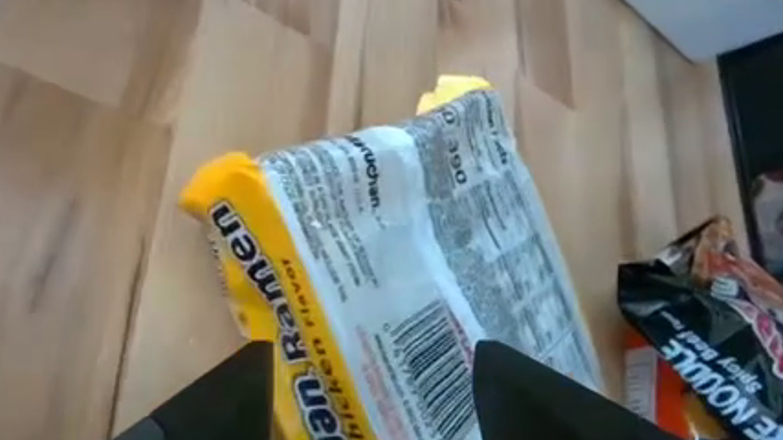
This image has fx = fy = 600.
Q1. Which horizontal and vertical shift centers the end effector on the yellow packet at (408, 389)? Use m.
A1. right 0.007; down 0.012

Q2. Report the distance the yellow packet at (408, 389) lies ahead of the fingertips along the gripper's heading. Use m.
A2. 0.013

